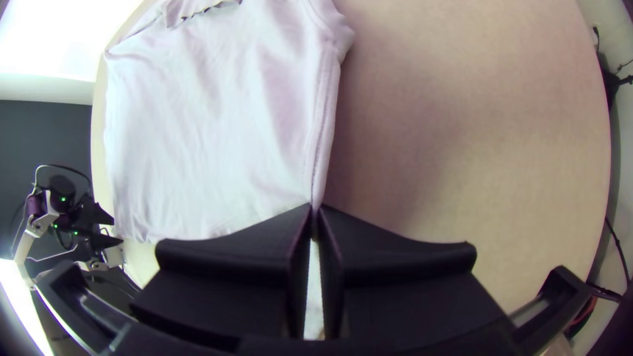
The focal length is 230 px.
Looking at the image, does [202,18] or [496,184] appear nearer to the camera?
[496,184]

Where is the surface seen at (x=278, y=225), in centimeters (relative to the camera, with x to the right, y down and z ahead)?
(-1.2, 2.4, 7.0)

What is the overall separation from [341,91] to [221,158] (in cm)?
14.2

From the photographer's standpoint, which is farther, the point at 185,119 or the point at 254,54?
the point at 185,119

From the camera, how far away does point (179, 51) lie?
261mm

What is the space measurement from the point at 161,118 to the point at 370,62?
29.1 cm

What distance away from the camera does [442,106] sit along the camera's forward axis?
149 mm

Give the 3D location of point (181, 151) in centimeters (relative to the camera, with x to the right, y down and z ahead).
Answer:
(-17.2, 0.1, 25.5)

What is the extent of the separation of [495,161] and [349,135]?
0.397ft

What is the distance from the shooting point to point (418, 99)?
0.155 meters

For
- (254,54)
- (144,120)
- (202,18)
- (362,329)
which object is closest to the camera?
(362,329)

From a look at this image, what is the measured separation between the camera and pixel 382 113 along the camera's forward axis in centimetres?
16.6

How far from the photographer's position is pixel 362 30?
6.65 inches

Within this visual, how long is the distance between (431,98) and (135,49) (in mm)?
541

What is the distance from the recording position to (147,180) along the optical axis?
0.299 metres

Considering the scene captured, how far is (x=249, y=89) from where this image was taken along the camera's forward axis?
0.210m

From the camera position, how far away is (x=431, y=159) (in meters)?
0.153

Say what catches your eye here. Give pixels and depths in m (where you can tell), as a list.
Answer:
- dark cable (618, 242)
- t-shirt (211, 132): 0.232 m
